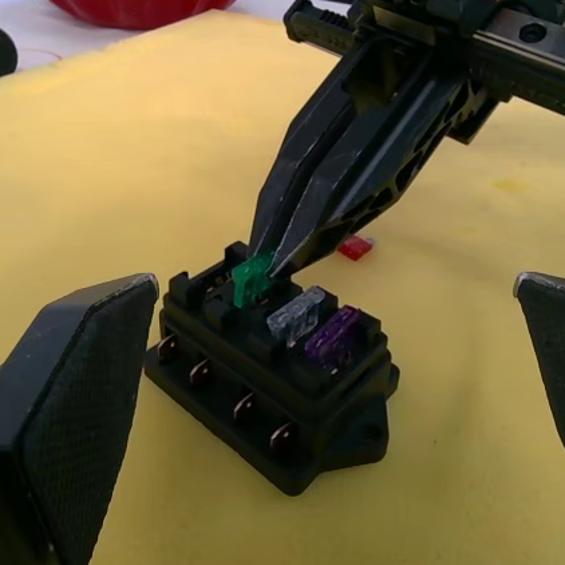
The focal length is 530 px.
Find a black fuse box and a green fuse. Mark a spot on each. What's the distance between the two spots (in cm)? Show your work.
Black fuse box: pixel (260, 392), depth ≈ 14.5 cm
Green fuse: pixel (252, 280), depth ≈ 14.9 cm
Gap across the image ≈ 3.1 cm
Depth gap = 14.9 - 14.5 = 0.4 cm
Distance = √(gap across the image² + depth gap²) = √(3.1² + 0.4²) = 3.1 cm
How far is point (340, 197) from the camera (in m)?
0.141
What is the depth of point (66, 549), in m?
0.063
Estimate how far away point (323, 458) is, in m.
0.140
